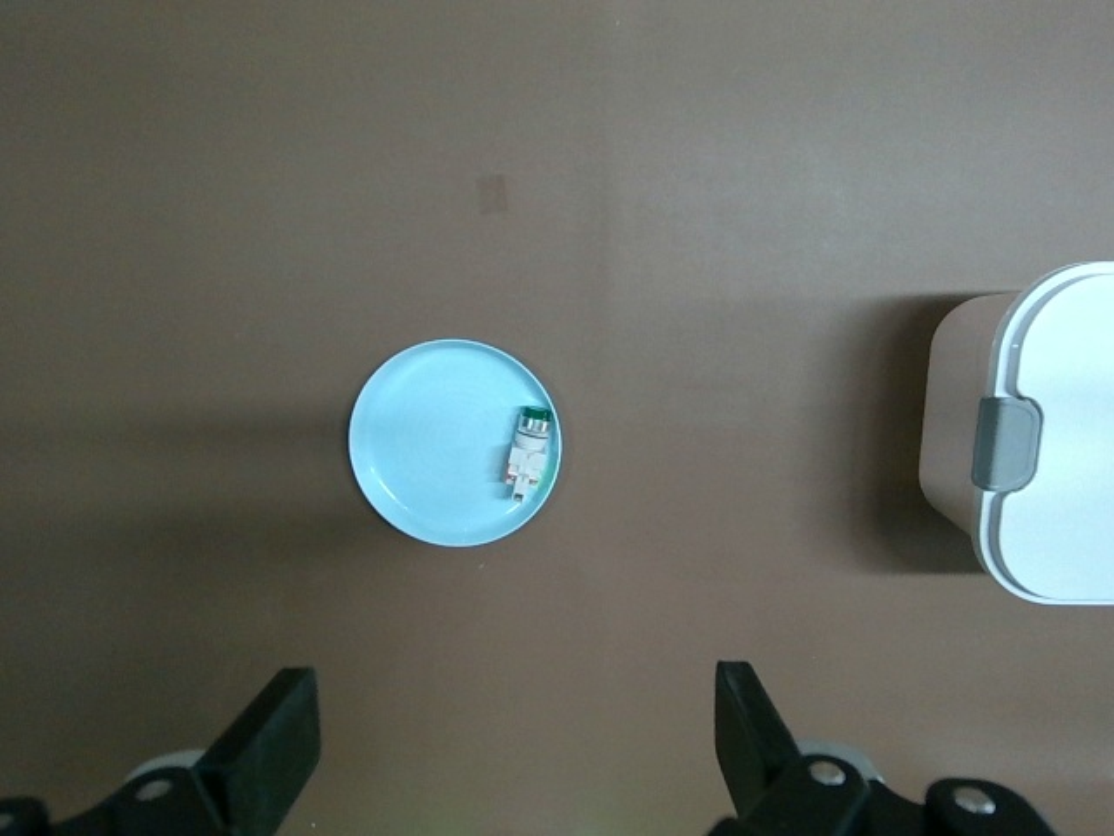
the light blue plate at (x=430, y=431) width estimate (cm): 18.4
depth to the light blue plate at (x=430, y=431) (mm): 600
